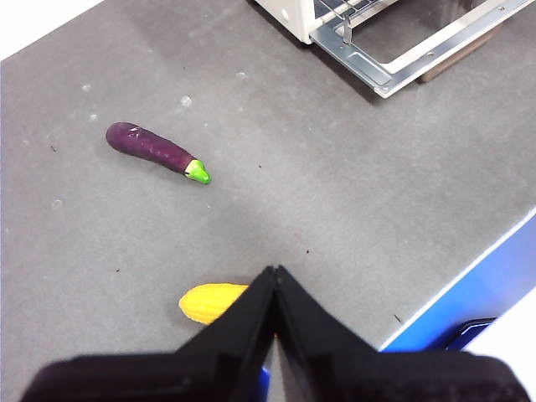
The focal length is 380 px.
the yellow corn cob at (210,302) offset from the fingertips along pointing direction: 224 millimetres
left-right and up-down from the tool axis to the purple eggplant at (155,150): left: 157 millimetres, down: 40 millimetres
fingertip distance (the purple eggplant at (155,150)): 417 millimetres
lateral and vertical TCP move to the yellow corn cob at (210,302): left: 66 millimetres, down: 162 millimetres
